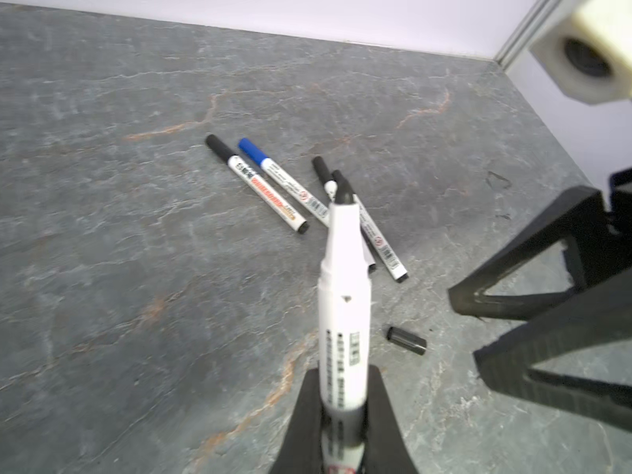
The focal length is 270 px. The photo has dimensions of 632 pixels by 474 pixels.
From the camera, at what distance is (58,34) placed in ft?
1.036

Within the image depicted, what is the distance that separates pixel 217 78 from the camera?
0.342 meters

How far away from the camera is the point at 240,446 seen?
0.628ft

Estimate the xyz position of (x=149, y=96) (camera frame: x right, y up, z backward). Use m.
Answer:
(-0.182, 0.144, -0.306)

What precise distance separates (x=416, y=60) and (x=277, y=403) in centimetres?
55.3

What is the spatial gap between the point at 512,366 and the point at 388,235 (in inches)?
8.35

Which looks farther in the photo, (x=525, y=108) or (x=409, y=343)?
(x=525, y=108)

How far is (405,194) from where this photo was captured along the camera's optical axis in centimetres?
32.9

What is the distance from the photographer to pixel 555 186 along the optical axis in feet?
1.360

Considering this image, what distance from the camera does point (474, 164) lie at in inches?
15.33

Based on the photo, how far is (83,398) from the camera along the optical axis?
0.615ft

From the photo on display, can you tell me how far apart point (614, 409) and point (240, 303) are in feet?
0.724

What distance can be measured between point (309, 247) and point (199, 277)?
102 millimetres

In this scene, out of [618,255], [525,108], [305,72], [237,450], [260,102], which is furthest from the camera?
[525,108]

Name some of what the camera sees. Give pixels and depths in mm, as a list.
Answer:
- uncapped white pen (344,287): 62 mm

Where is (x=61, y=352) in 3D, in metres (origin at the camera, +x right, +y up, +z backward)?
(-0.171, -0.073, -0.196)

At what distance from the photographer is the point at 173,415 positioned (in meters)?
0.192

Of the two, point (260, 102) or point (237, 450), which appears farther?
point (260, 102)
